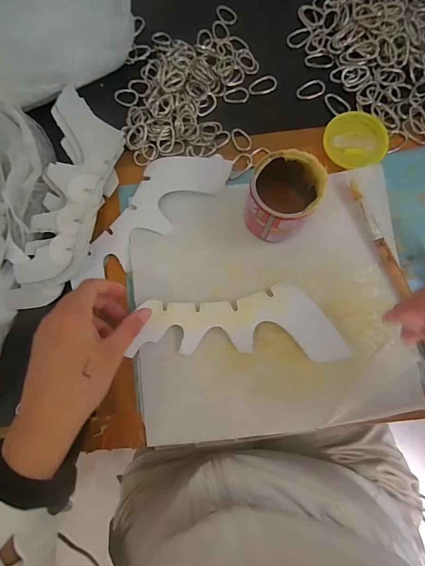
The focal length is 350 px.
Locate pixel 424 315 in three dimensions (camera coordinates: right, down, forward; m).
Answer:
(0.127, 0.020, 0.223)

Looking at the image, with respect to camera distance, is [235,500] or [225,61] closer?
[235,500]

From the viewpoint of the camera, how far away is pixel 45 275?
352mm

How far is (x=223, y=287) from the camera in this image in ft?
1.18

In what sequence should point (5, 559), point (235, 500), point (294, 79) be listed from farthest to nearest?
point (294, 79)
point (235, 500)
point (5, 559)

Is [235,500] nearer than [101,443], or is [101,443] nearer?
[101,443]

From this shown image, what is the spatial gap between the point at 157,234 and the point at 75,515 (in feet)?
3.04

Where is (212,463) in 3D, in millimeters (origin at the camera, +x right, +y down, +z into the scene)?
(-2, 199, 383)

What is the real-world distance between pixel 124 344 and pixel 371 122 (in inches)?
14.04

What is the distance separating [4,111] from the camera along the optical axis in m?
0.34

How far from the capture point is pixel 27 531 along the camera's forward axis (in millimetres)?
236

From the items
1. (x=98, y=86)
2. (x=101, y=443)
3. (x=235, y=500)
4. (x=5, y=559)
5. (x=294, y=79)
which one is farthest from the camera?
(x=294, y=79)

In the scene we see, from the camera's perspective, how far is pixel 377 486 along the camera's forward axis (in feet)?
1.40

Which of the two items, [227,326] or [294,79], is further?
[294,79]

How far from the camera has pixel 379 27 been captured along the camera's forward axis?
416 millimetres

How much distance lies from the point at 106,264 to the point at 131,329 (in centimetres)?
9.3

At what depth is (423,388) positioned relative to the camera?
0.36 metres

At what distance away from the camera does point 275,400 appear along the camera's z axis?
0.34 metres

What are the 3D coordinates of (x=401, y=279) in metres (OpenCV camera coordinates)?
(0.185, -0.003, 0.363)

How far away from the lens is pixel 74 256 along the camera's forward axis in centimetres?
35.0

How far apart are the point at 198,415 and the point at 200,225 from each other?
0.636 ft

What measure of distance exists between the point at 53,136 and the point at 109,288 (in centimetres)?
20.3

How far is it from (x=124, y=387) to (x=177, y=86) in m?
0.33
